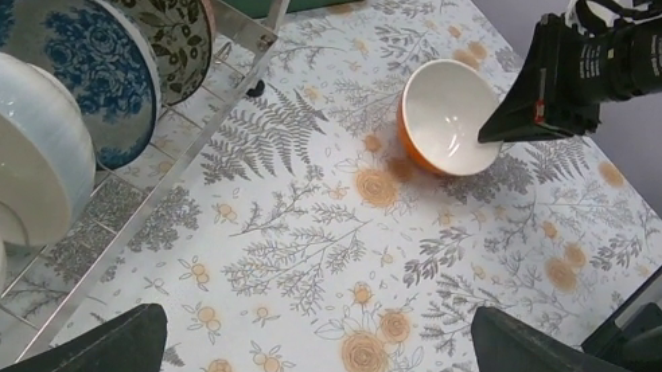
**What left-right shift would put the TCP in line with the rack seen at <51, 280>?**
From here, 18.4 centimetres to the left.

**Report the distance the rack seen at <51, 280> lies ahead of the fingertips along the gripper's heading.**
13.2 centimetres ahead.

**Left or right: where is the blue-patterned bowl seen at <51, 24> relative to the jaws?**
Left.

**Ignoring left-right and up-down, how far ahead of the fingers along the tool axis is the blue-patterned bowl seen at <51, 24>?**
22.8 centimetres forward.

